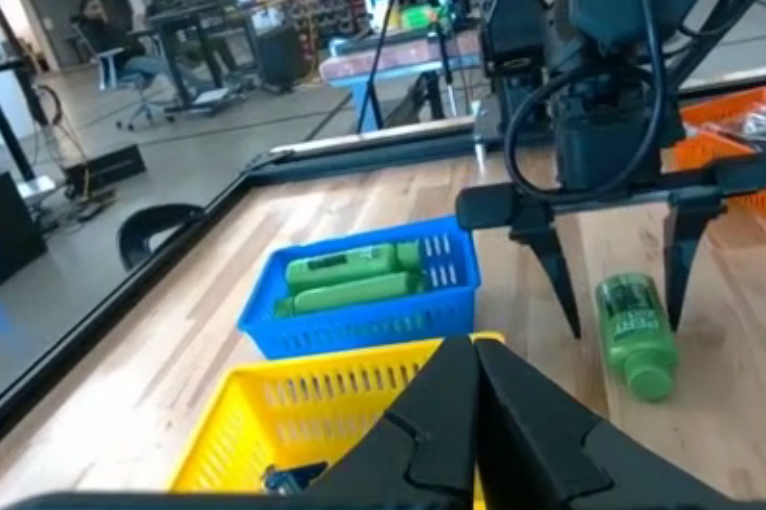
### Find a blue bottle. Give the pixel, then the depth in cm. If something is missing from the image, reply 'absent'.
absent

